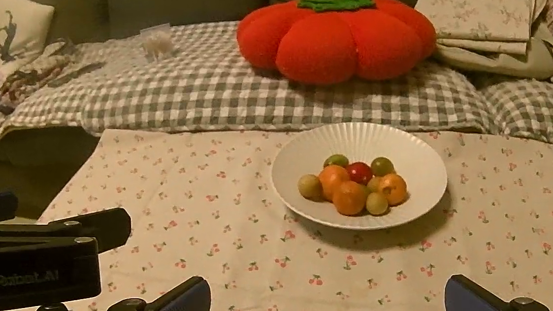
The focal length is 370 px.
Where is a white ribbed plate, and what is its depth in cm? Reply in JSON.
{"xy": [359, 140], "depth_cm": 51.1}
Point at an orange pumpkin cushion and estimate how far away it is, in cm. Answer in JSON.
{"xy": [318, 40], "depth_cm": 52.9}
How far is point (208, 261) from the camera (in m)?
0.381
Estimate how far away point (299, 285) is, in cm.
35.8
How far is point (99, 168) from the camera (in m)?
0.522
